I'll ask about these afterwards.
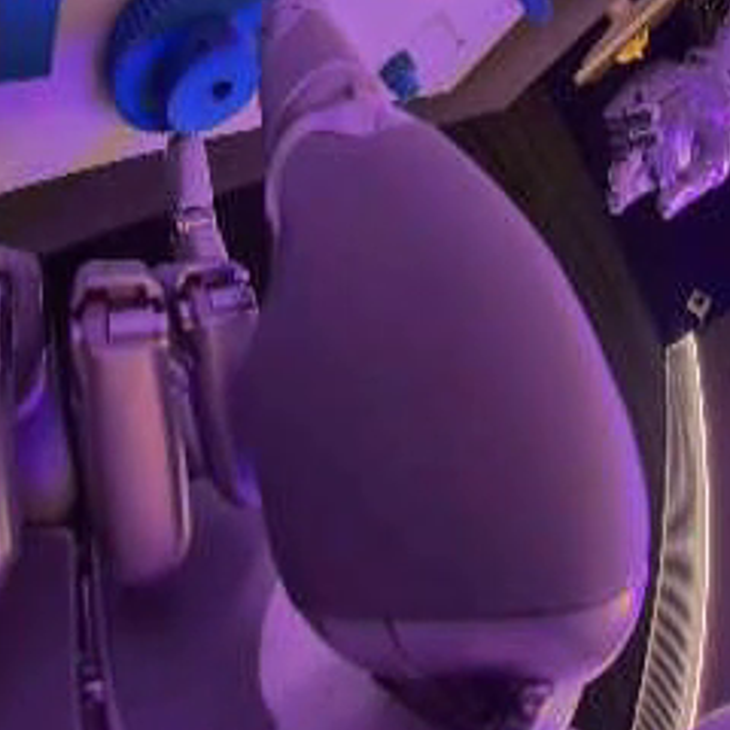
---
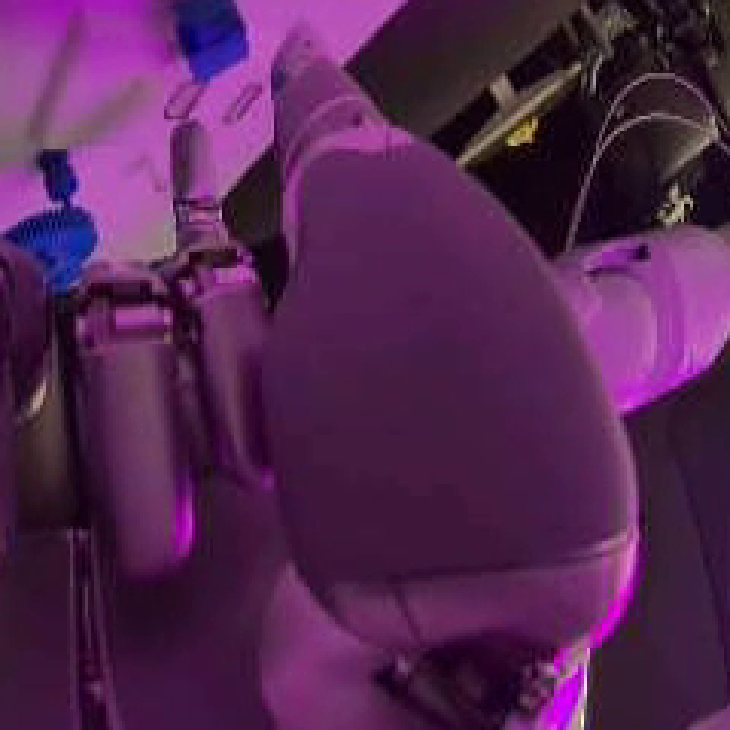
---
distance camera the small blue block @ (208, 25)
About 0.10 m from the camera.
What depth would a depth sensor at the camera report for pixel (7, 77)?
About 0.08 m from the camera.
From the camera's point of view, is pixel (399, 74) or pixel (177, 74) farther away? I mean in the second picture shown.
Pixel (399, 74), by depth.
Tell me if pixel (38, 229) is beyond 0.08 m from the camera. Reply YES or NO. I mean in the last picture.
YES
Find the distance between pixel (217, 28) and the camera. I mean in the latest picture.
About 0.10 m from the camera.
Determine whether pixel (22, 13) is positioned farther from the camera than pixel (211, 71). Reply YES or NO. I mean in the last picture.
NO
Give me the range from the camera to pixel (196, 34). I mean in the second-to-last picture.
I'd say 0.08 m.
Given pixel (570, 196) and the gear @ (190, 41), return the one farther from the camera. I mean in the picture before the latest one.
Pixel (570, 196) is more distant.
